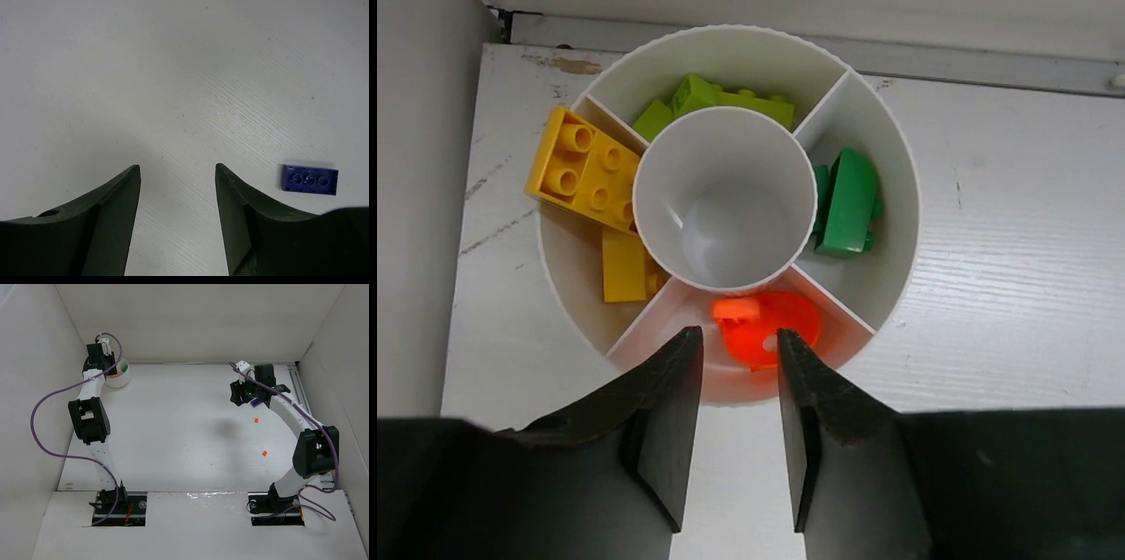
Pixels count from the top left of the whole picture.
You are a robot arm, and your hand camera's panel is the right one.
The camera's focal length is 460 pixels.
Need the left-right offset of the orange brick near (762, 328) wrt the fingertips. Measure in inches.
right: 0.4
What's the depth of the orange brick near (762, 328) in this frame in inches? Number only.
8.4
